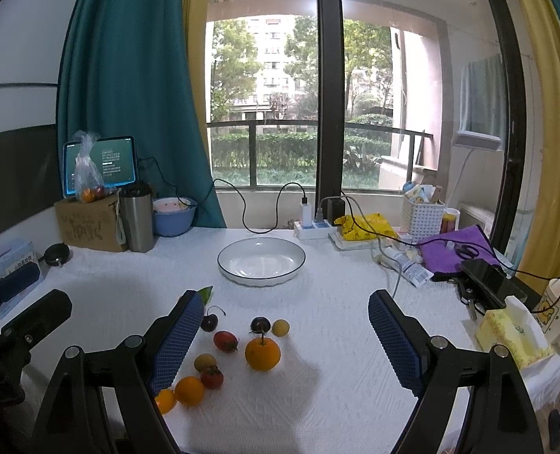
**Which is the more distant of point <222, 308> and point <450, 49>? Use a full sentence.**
Between point <222, 308> and point <450, 49>, the greater distance from the camera belongs to point <450, 49>.

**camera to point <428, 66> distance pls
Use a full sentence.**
Point <428, 66> sits 1.65 m from the camera.

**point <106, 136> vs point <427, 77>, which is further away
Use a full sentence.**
Measured from the camera, the farther of point <106, 136> and point <427, 77> is point <427, 77>.

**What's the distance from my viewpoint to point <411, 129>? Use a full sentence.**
Point <411, 129> appears at a camera distance of 2.01 m.

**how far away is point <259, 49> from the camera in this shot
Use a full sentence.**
Point <259, 49> appears at a camera distance of 1.65 m.

